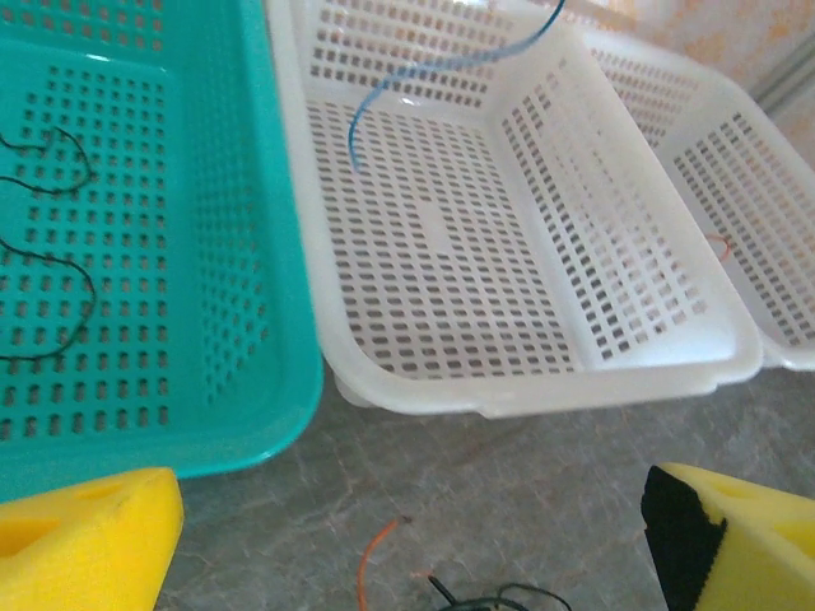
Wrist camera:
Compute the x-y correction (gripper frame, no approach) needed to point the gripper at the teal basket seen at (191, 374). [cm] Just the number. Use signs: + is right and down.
(-11.1, 7.1)
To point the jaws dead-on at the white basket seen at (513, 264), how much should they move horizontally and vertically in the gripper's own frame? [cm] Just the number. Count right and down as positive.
(8.3, 6.9)
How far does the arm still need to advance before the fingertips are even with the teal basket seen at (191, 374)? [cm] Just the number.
14.5
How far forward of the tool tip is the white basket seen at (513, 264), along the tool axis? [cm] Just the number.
30.1
